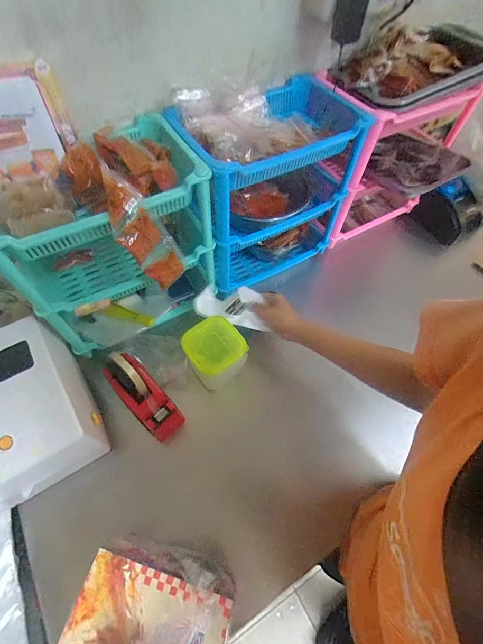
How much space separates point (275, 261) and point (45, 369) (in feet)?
1.63

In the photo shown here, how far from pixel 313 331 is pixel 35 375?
1.404ft

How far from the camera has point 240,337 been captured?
54.5cm

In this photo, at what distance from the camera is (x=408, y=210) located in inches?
32.98

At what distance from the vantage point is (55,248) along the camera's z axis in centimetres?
40.1

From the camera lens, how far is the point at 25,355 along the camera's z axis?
43.5 centimetres

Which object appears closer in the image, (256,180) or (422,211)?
(256,180)

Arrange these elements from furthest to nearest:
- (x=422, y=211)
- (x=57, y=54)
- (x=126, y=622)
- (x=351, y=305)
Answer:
(x=351, y=305) → (x=422, y=211) → (x=57, y=54) → (x=126, y=622)

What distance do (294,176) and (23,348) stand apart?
1.813ft

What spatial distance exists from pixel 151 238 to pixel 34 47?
0.26 metres

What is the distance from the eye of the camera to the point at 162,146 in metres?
0.47

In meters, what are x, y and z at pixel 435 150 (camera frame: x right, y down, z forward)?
(0.407, -0.360, 0.646)

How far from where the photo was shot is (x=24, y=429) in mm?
399

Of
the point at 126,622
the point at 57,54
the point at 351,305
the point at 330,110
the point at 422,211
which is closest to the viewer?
the point at 126,622

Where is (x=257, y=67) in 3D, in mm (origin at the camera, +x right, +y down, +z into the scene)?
(26, -415, 503)

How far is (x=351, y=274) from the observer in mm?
949

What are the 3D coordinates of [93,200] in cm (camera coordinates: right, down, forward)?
(-21.6, -17.8, 44.9)

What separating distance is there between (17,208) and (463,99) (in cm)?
81.6

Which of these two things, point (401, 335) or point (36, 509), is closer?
point (36, 509)

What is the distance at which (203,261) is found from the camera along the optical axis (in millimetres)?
559

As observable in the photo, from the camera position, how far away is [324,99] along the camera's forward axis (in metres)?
0.55

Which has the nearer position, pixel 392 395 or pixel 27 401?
pixel 27 401

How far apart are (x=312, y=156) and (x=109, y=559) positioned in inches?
24.92
